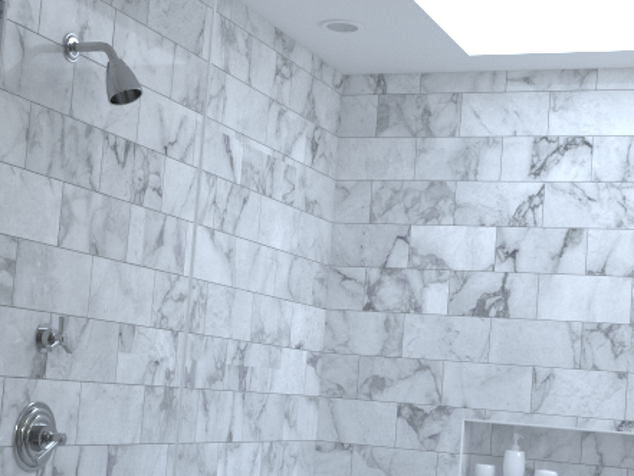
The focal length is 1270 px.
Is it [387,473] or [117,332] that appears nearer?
[117,332]

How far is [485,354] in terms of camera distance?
636 cm

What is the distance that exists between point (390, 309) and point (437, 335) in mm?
310

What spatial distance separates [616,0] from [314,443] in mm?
2961

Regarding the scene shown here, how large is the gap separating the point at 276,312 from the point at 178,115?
44.3 inches

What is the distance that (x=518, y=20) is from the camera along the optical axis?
282 inches

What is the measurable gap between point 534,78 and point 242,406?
2.57 meters

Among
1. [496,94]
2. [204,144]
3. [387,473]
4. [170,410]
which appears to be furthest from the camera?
[496,94]

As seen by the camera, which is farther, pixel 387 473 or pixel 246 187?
pixel 246 187

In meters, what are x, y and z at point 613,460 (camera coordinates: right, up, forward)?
(1.40, -1.06, 6.01)

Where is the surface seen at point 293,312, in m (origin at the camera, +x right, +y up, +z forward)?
(-0.12, -0.39, 6.54)

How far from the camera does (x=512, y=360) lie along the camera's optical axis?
6.30m

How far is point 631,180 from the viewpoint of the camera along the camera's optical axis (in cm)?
670

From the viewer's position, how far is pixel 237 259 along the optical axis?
251 inches

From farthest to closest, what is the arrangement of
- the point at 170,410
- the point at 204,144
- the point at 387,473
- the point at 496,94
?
the point at 496,94
the point at 204,144
the point at 387,473
the point at 170,410

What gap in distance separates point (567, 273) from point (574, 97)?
1.11 meters

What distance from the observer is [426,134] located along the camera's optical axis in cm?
716

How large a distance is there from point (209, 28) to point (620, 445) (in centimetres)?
305

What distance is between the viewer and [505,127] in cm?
705

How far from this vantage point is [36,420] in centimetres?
531

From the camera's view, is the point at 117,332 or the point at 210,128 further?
the point at 210,128

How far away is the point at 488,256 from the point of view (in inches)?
262

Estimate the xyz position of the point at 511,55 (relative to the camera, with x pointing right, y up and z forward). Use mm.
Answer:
(1074, 1009, 7090)
